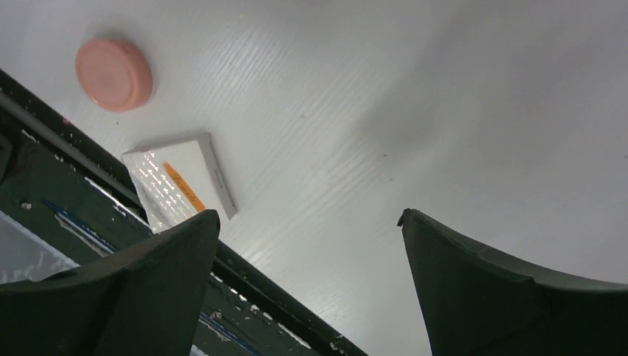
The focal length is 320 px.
how far do the fingers have to go forward to get to the orange label
(Unit: mm) Still 94 millimetres.
